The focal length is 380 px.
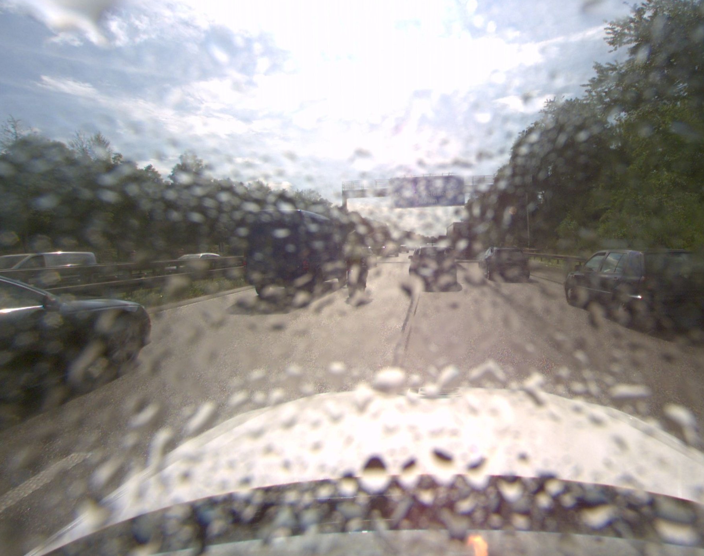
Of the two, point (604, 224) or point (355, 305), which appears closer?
point (355, 305)

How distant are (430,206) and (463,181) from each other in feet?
14.7

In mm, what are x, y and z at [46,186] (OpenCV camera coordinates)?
(-37105, -11512, 55022)

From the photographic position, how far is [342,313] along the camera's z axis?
349 inches

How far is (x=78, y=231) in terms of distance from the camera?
242 ft

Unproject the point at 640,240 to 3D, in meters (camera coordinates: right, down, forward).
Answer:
(15.67, -1.91, 18.31)

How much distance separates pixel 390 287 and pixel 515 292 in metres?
4.54

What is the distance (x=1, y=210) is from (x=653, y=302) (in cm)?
7119

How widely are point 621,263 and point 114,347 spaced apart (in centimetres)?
805

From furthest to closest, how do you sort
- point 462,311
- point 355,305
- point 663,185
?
point 663,185
point 355,305
point 462,311

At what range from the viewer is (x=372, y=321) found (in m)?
7.90

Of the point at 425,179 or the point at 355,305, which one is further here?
the point at 425,179

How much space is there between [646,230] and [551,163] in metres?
25.0

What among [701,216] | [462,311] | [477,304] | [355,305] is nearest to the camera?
[462,311]

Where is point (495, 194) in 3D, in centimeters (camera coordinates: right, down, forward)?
(1931, -1097, 4816)

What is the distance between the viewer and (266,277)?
11.9m

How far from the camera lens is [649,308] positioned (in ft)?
18.2

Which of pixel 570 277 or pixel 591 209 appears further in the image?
pixel 591 209

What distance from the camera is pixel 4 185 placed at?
5117 centimetres

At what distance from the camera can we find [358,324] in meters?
7.58

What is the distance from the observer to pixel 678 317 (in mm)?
5703

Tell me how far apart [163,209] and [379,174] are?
54.6m

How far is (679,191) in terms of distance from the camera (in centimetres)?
1926
